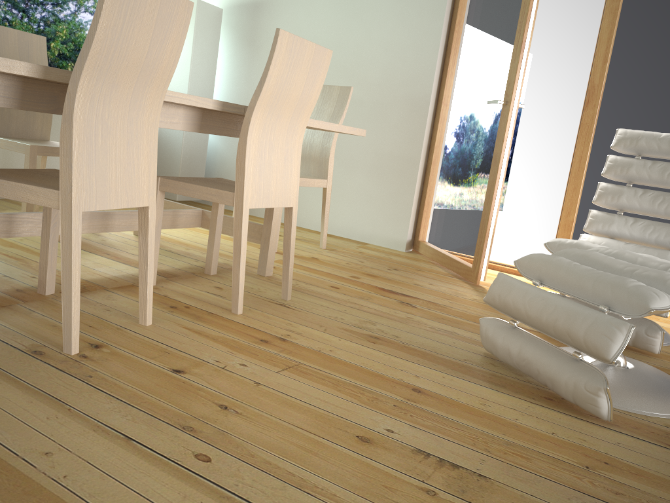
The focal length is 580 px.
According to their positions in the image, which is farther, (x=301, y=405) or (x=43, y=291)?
(x=43, y=291)

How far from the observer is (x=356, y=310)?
2.41m

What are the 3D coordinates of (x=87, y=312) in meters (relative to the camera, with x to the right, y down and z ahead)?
(-0.82, 0.26, 1.91)

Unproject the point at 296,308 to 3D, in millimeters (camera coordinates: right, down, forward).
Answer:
(-152, 297, 2306)

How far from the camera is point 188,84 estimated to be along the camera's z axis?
4.35 meters

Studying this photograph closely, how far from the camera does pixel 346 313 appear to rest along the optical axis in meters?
2.34

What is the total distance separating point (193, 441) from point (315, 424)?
297 millimetres

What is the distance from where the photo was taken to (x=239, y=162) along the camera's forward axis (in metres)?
2.07

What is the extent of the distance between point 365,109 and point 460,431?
2958 mm

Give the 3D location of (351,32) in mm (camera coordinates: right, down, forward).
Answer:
(118, -1426, 4106)

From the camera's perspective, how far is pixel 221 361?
1679mm

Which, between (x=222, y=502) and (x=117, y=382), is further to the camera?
(x=117, y=382)

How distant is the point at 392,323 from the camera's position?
7.56ft

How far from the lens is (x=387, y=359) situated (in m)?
1.90

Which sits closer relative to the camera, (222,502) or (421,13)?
(222,502)

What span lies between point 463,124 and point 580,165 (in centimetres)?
74

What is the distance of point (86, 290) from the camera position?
2.14 m

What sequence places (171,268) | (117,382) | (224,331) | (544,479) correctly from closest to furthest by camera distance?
(544,479) → (117,382) → (224,331) → (171,268)

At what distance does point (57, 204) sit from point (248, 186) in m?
0.70

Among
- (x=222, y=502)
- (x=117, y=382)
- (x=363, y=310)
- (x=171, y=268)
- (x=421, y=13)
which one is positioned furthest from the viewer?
(x=421, y=13)

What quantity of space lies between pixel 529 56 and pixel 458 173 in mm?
28150

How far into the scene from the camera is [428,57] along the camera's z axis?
3831mm

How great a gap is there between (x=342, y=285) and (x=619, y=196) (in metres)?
1.51
